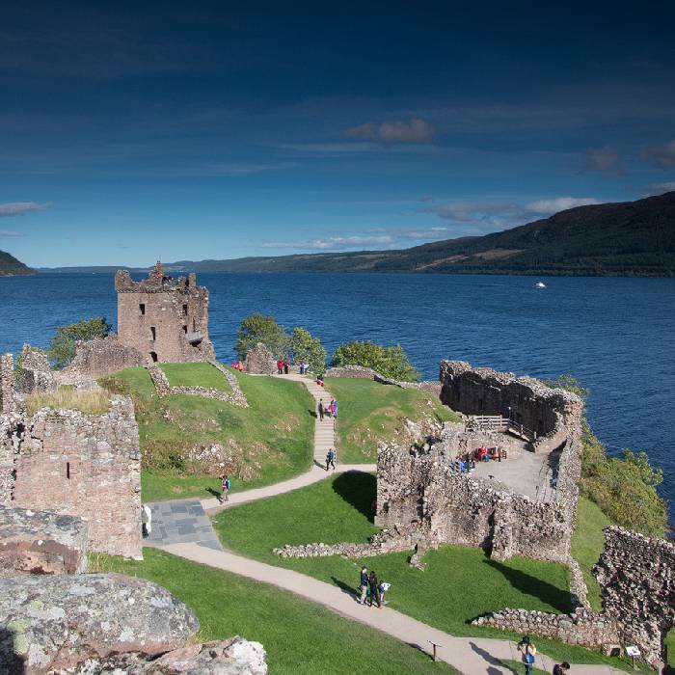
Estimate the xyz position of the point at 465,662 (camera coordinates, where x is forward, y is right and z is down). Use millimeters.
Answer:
(18859, 3990, 10162)

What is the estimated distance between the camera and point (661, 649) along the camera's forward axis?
2008 centimetres

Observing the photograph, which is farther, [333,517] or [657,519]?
[657,519]

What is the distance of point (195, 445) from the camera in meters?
33.1

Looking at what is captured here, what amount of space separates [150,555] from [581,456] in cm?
3005

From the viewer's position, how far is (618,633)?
20688 millimetres

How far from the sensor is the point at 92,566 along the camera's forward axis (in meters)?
14.3

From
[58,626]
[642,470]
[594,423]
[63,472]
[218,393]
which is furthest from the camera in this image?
[594,423]

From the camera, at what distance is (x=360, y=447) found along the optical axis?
38.6 metres

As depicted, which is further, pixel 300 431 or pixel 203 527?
pixel 300 431

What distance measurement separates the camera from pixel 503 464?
3584 cm

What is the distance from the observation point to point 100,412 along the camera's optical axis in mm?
17500

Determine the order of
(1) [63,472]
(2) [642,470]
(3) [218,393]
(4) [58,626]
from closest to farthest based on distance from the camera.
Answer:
(4) [58,626] → (1) [63,472] → (3) [218,393] → (2) [642,470]

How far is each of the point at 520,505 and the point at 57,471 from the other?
771 inches

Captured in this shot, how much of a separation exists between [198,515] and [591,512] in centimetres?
2250

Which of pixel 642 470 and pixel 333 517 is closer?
pixel 333 517

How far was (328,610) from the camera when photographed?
21000 millimetres

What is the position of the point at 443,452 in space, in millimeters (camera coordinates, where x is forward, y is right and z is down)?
(33062, 5780, 6308)

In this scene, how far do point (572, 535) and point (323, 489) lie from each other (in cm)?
1293

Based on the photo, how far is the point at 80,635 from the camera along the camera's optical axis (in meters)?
6.08

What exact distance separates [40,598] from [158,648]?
133 centimetres

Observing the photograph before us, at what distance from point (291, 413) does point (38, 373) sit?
52.8 ft

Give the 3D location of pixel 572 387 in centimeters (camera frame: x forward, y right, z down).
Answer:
(6044, 2350, 497)
